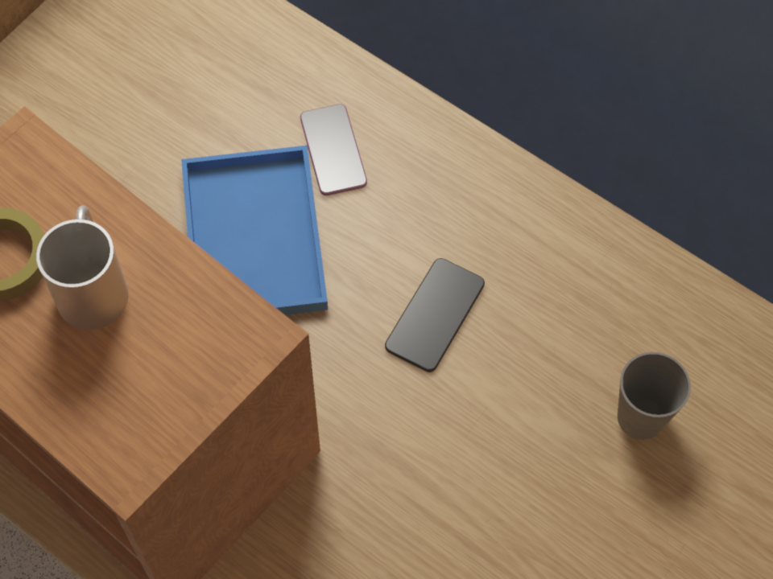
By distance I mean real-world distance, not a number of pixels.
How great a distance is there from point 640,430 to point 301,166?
2.011 ft

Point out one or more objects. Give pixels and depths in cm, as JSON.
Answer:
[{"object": "phone", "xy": [434, 314], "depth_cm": 197.6}, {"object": "cup", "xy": [651, 394], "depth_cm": 191.7}]

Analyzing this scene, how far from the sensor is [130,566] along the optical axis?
180.9cm

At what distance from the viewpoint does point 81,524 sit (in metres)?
1.832

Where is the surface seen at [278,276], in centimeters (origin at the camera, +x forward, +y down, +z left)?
(200.6, -1.8, 14.9)

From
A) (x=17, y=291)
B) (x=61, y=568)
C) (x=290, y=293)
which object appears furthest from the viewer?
(x=61, y=568)

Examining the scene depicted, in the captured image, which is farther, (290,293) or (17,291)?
(290,293)

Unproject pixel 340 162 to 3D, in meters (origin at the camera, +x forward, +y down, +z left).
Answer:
(2.083, -0.182, 0.066)

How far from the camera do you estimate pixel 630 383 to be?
6.187 feet

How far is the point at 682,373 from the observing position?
1831 millimetres

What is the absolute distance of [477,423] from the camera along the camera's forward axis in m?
1.915

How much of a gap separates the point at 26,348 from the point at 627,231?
34.81 inches

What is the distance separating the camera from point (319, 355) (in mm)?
1957

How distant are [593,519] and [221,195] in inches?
27.05

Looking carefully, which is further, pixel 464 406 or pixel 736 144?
pixel 736 144

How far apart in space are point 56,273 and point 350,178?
608mm

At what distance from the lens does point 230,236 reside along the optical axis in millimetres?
2033

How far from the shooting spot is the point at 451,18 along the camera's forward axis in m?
2.337
